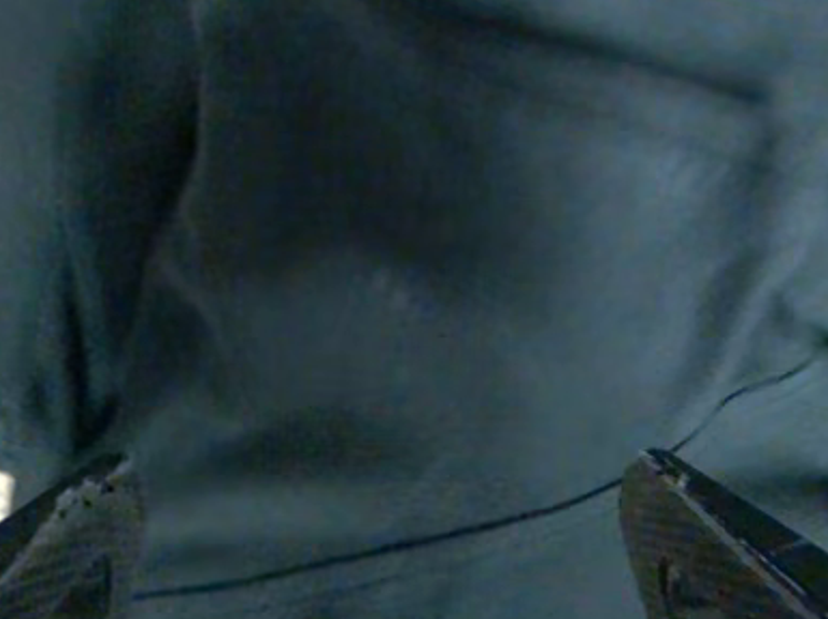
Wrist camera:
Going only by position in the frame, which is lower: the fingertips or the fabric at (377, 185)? In the frame, the fingertips appear lower than the fabric at (377, 185).
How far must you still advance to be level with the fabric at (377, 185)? Around 9.4 cm to go.
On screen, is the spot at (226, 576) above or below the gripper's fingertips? The spot at (226, 576) appears below the gripper's fingertips in the photo.
